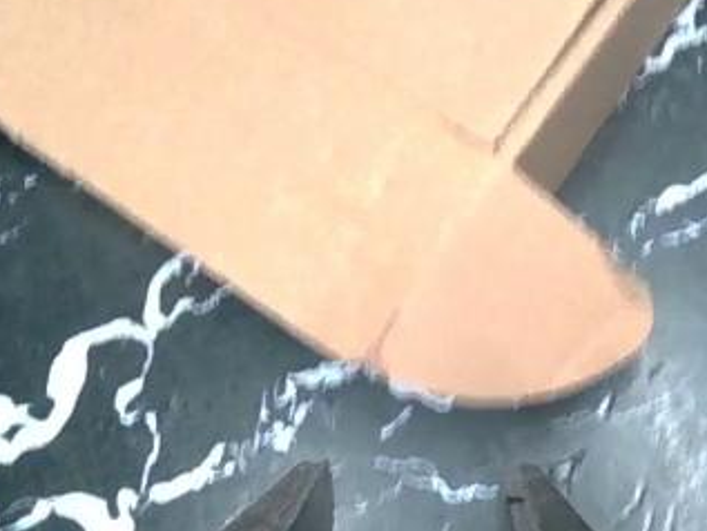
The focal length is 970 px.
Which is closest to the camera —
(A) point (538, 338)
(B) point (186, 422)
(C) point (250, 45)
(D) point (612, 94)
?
(A) point (538, 338)

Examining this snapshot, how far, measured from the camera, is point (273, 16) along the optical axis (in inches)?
9.62

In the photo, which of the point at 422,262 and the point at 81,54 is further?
the point at 81,54

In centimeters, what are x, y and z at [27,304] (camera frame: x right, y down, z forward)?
(-10.0, 1.3, 31.1)

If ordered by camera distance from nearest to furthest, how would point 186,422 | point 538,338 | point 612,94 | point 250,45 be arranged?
1. point 538,338
2. point 250,45
3. point 612,94
4. point 186,422

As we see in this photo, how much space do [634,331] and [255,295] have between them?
0.087m

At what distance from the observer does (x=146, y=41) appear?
0.250 m

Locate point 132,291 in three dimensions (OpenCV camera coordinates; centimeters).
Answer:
(-6.6, 0.9, 30.4)

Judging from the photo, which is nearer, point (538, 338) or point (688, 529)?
point (538, 338)

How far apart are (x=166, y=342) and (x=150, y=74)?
3.37 inches

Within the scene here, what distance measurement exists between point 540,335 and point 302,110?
0.254 feet

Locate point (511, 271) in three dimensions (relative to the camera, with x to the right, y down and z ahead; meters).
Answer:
(0.036, 0.001, 0.217)

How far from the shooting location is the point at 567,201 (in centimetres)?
27.8

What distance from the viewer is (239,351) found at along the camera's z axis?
0.291 metres

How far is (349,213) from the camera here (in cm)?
22.6

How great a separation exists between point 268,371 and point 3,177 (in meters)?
0.110

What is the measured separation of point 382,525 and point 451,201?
0.100 metres

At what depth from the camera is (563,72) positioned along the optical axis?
224 millimetres

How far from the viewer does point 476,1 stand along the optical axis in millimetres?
233

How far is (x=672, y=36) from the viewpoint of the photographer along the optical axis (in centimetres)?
28.3

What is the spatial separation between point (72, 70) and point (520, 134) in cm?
11.2

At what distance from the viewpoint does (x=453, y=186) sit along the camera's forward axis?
0.222 metres
